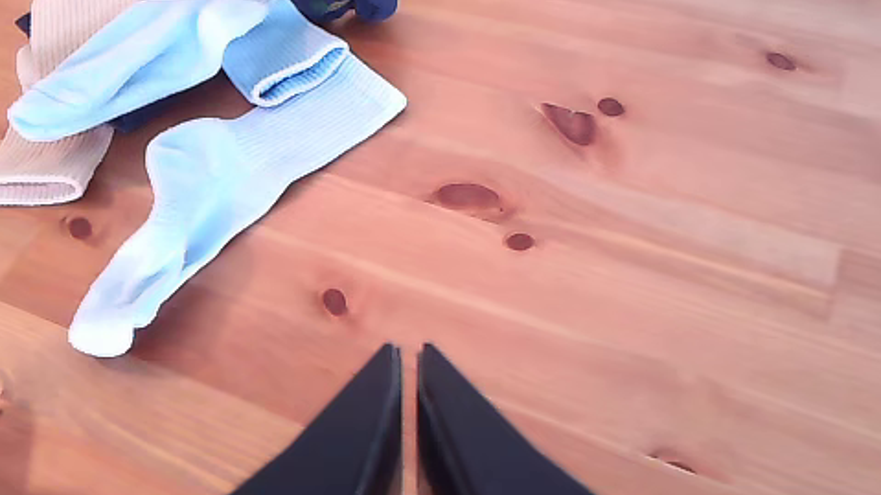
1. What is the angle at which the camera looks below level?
about 56°
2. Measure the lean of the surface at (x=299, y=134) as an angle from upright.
about 86°
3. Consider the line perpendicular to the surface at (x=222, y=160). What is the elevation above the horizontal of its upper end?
about 65°
